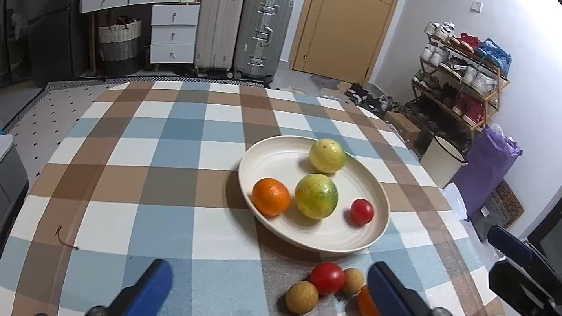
Query: Is the red tomato more than 7 centimeters in width?
Result: no
Query: What is the direct line distance between the cream plate at (268,161) and the red tomato at (361,212)? I need it in centimeters.
Result: 14.1
Query: Along the viewing direction, how far away is the checked tablecloth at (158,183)? I need it in centimeters.
Result: 26.8
Query: the shoe rack or the cream plate nearer to camera
Result: cream plate
Query: Guess how far the red tomato is from the lens. I need it in centimeters.
Result: 27.2
